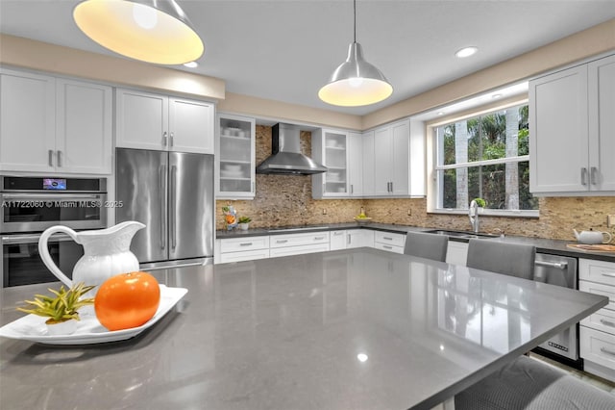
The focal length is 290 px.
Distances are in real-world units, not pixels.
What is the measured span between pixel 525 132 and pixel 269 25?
9.15 ft

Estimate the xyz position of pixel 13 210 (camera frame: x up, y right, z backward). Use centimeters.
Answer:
(-4, -237, -235)

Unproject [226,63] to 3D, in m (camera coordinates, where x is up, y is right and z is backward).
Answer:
(1.37, -0.78, -2.82)

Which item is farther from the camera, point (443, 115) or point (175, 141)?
point (443, 115)

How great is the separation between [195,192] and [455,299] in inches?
102

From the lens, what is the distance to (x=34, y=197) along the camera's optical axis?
95.2 inches

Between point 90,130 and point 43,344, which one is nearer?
point 43,344

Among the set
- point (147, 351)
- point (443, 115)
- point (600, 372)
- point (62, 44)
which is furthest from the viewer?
point (443, 115)

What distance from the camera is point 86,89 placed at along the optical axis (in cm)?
261

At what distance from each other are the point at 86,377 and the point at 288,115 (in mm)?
3795

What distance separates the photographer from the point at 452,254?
3.05 metres

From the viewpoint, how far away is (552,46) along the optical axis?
8.11 feet

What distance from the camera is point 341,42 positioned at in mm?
2469

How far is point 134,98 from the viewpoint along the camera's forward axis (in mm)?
2779

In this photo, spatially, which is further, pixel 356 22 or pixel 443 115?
pixel 443 115

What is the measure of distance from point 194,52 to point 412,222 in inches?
147

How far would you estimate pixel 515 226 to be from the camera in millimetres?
3080

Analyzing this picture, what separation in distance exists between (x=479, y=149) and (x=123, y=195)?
12.8 feet

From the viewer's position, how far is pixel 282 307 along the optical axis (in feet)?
3.27

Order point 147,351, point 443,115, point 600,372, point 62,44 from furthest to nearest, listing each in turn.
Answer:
point 443,115
point 62,44
point 600,372
point 147,351

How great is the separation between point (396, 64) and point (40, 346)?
10.3 feet

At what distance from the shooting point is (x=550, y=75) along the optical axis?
2508 millimetres

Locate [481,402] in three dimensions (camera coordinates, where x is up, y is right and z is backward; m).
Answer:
(-0.60, 0.53, -0.89)
